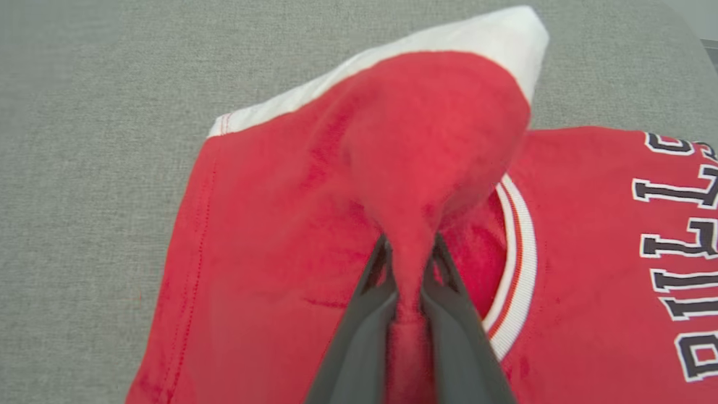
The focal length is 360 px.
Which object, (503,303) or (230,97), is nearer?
(503,303)

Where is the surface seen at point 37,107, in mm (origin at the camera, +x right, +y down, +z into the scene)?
(-203, -60, 237)

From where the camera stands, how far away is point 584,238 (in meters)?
0.17

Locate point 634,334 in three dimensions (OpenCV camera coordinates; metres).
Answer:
(0.133, 0.064, 0.156)

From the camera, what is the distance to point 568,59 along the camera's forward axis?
0.23m

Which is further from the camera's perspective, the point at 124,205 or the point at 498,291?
the point at 124,205

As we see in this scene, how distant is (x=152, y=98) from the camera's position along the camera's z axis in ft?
0.77

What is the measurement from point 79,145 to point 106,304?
3.92 inches

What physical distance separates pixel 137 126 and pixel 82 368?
5.41 inches

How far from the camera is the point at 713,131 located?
21.1 centimetres

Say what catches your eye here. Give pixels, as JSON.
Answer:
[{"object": "garment", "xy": [273, 254]}]

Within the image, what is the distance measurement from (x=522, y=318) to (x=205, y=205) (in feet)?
0.56

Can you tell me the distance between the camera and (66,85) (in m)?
0.24

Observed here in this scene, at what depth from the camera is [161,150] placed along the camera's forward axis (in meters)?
0.22

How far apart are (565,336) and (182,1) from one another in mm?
320

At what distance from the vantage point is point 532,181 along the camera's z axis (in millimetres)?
182

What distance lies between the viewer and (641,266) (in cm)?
16.7

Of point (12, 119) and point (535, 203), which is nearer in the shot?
point (535, 203)
